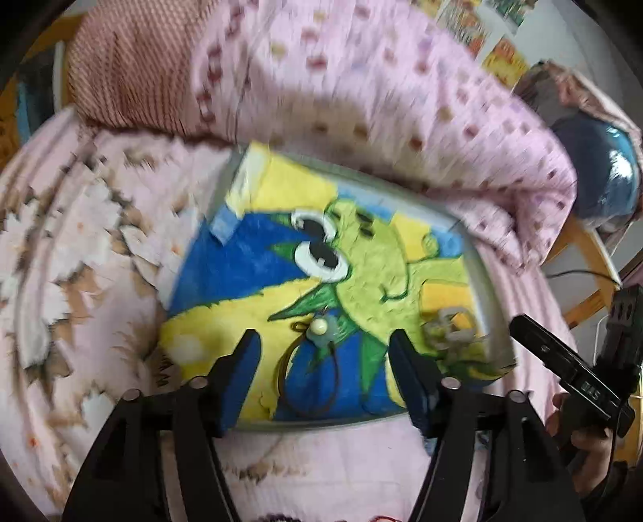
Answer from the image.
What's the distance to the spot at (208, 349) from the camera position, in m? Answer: Around 0.125 metres.
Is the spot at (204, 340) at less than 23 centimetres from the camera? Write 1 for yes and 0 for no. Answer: 1
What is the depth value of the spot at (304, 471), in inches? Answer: Around 5.0 inches.
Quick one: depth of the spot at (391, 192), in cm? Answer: Approximately 30.1 centimetres.
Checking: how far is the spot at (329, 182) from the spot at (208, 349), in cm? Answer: Somewhere around 22.3 centimetres.
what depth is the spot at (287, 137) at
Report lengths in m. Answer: 0.241 metres, roughly.
